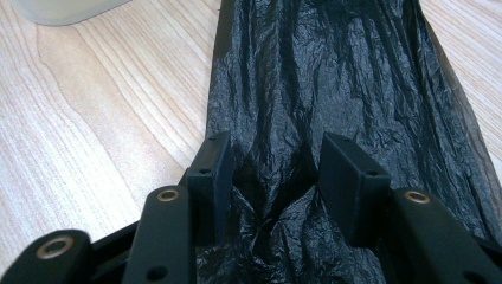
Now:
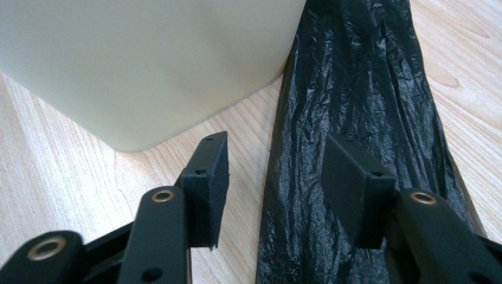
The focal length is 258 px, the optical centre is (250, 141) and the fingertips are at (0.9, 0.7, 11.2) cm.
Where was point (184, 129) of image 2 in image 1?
[121, 0]
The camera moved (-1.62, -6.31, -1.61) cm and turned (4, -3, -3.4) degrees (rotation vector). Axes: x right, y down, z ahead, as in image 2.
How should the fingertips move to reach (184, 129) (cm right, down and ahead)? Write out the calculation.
Match in image 1: (121, 0)
Lens distortion: small
Corrected for the turn = (121, 0) rotated by (-4, 3, 3.4) degrees = (149, 19)
Disparity in y = 19 - 129 = -110 px
Pixels from centre = 19 - 141 = -122 px
Depth = (focal length · move down - pixels from centre · move ahead) / disparity = (258 · (-6.31) - (-122) · (-1.61)) / (-110) = (-1627.98 - 196.42) / (-110) = -1824.4 / (-110) = 16.6 cm
Right of the camera = (x - centre x) · depth / focal length = (184 - 250) · 16.6 / 258 = -4.2 cm
Down from the camera = (y - centre y) · depth / focal length = (129 - 141) · 16.6 / 258 = -0.8 cm
Offset = (right, down, depth) - fingertips = (-4.2, -0.8, 16.6) - (0.9, 0.7, 11.2) = (-5.1, -1.5, 5.4) cm
Between the fingers? no
